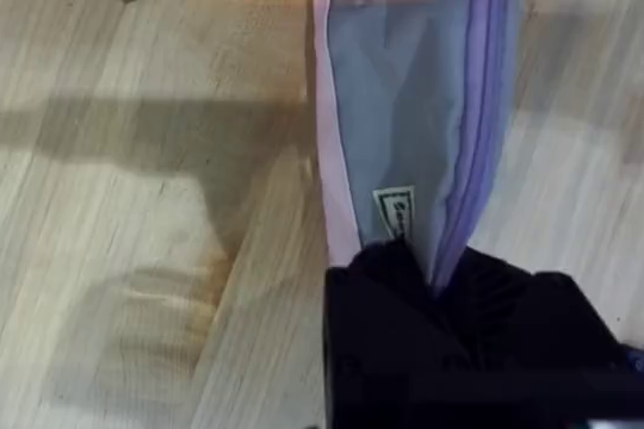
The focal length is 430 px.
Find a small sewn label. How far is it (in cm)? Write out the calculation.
Pixel: (394, 198)
Edges: (393, 187), (396, 237)
Size in pixels = √((396 - 393)² + (237 - 187)²) = 50 px
Real size ≈ 2.2 cm
Depth = focal length · real size / size in pixels = 430 · 2.2 / 50 = 18.9 cm
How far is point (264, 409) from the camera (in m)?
0.247
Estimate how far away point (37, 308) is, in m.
0.208
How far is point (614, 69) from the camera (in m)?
0.298
